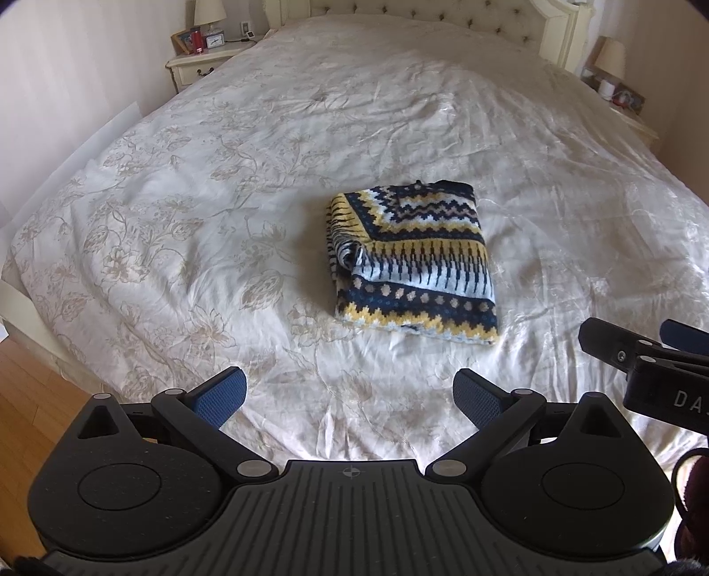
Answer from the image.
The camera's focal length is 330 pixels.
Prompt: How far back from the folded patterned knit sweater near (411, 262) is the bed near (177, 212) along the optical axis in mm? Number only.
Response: 86

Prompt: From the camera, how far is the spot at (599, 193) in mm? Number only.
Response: 590

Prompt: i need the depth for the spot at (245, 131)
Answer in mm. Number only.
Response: 627

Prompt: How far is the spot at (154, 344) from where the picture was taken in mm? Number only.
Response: 351

